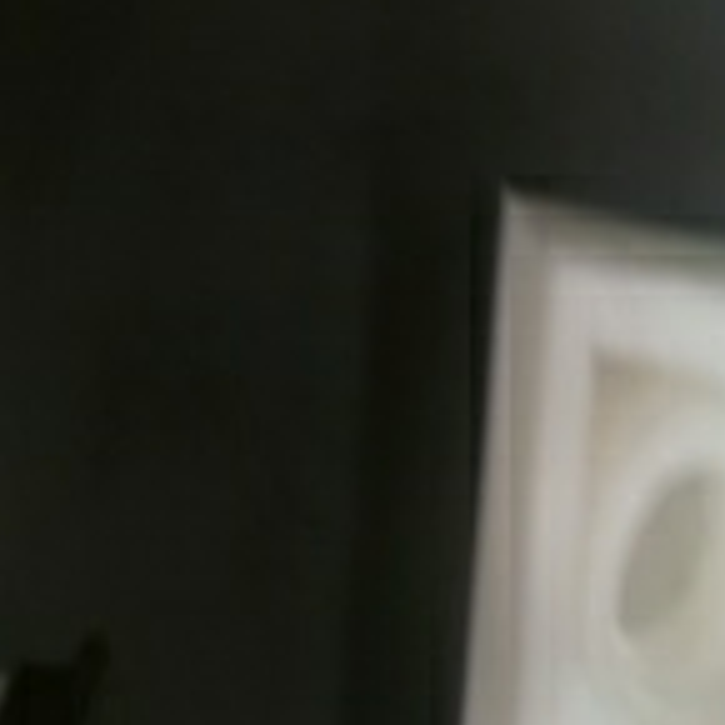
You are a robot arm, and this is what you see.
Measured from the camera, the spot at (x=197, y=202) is thirteen centimetres away.
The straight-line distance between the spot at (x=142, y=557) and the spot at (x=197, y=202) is four centimetres.
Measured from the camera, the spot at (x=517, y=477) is fourteen centimetres away.
